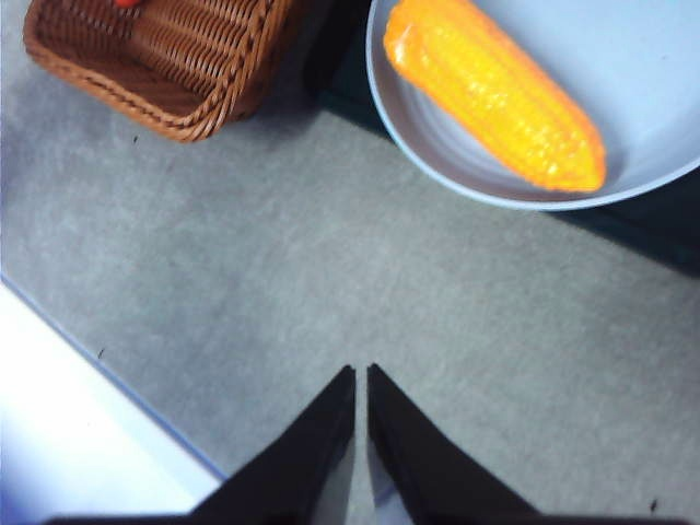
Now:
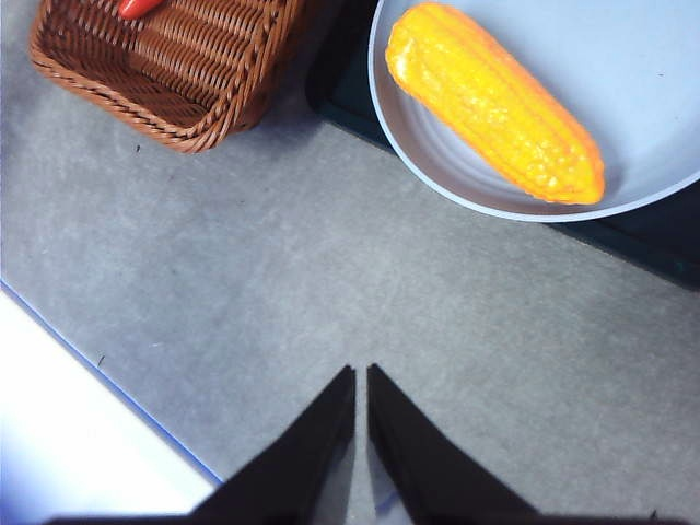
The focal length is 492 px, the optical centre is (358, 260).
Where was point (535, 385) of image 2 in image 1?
[535, 375]
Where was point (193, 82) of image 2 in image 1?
[189, 71]
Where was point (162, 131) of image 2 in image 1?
[158, 120]
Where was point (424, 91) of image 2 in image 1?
[423, 77]
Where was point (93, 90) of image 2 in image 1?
[89, 79]
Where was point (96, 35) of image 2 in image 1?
[92, 24]
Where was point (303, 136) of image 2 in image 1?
[301, 125]
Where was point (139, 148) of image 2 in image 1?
[136, 138]
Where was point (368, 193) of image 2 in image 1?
[366, 182]
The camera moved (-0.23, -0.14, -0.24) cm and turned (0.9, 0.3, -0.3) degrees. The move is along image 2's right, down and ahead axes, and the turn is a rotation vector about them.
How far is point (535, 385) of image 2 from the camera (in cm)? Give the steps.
In image 1: (535, 375)
Lens distortion: small
Corrected for the turn = (535, 375) rotated by (-0.9, -0.3, 0.3) degrees = (532, 384)
Shift in x = 532 - 535 = -3 px, too small to triangulate
Estimated depth: about 24.9 cm
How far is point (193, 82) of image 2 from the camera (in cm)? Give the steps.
In image 1: (189, 71)
Lens distortion: small
Corrected for the turn = (189, 71) rotated by (-0.9, -0.3, 0.3) degrees = (188, 79)
Shift in x = 188 - 193 = -5 px, too small to triangulate
Estimated depth: about 34.5 cm
